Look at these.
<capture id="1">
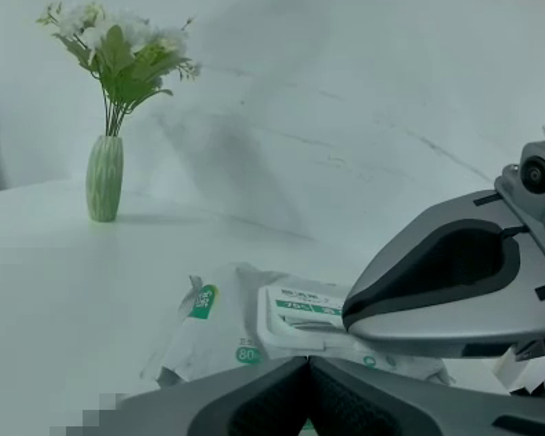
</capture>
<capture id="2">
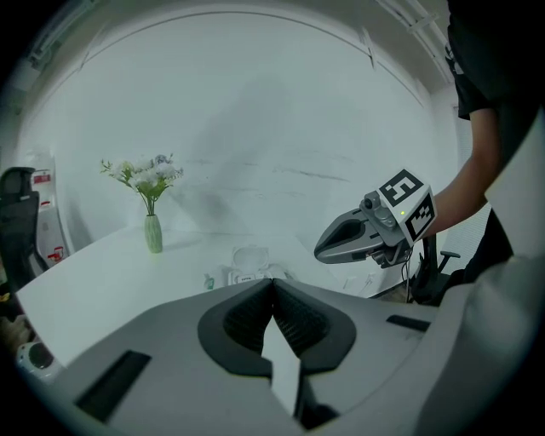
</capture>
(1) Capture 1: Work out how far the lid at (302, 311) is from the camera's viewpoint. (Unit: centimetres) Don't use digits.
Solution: thirteen centimetres
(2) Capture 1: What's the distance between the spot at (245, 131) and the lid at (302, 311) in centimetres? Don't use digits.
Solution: forty-four centimetres
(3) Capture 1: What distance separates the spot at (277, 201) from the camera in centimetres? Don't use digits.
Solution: fifty centimetres
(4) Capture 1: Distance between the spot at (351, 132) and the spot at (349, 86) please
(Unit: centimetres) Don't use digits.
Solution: eleven centimetres
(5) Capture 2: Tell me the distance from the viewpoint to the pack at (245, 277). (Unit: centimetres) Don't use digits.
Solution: twenty-seven centimetres
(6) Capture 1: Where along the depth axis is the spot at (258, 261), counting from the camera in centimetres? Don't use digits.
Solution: thirty-one centimetres
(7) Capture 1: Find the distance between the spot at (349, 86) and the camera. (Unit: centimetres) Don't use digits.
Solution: forty-three centimetres
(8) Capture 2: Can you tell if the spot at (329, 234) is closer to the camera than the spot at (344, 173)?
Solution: yes
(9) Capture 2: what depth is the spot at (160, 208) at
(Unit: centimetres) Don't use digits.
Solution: fifty-one centimetres
